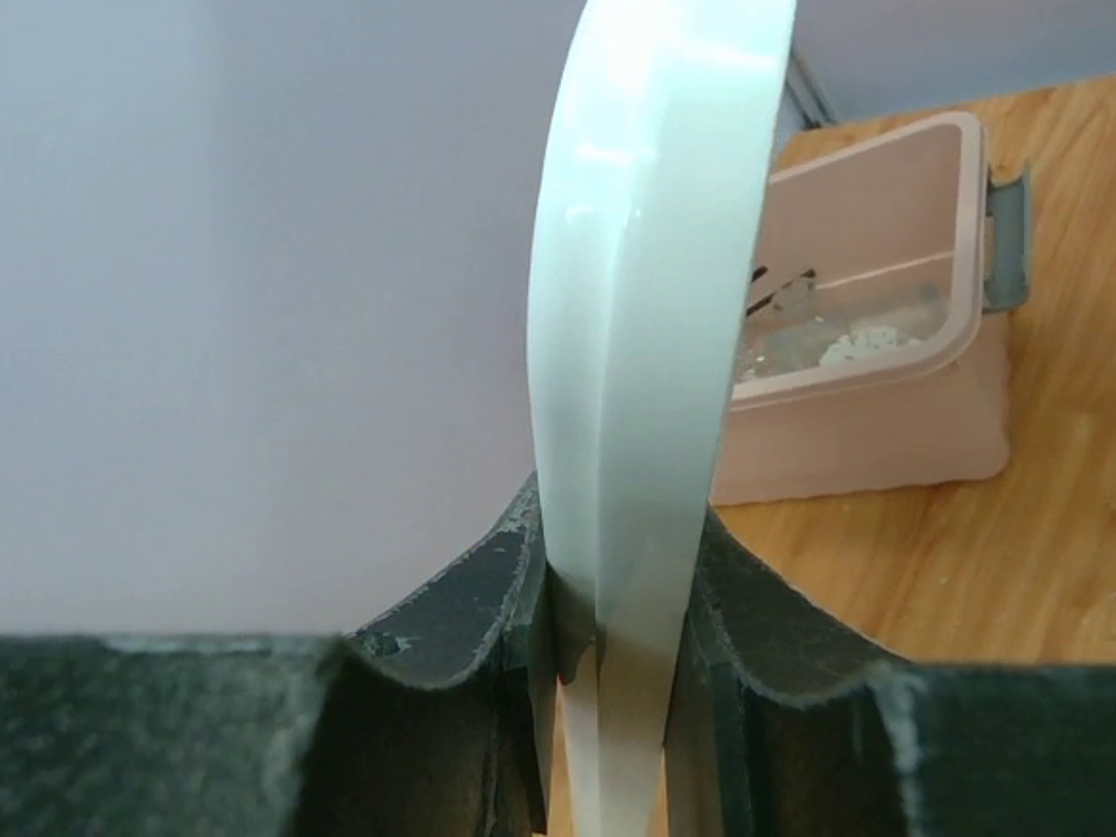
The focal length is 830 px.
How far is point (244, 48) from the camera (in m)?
0.57
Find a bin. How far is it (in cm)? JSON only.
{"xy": [892, 276], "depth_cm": 63.0}
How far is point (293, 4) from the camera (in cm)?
59.2
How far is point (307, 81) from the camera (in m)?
0.60
